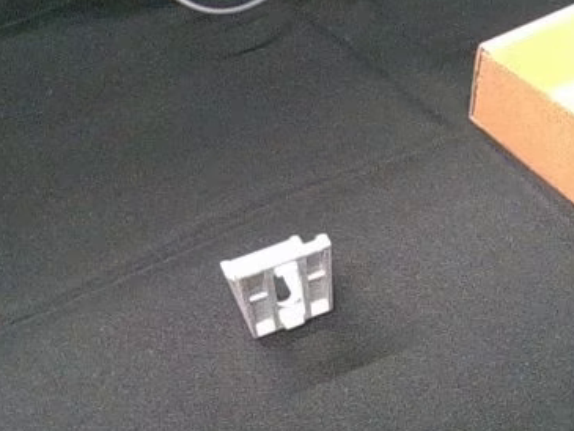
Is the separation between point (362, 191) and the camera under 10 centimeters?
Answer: No
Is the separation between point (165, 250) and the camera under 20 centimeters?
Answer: No
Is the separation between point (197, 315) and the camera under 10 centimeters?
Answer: No
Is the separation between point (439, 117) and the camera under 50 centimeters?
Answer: Yes
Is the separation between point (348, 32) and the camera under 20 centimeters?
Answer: No
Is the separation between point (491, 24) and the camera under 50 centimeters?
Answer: Yes
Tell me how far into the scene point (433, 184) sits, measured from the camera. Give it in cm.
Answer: 28.9 centimeters
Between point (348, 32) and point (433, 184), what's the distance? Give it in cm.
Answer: 13.8 centimeters
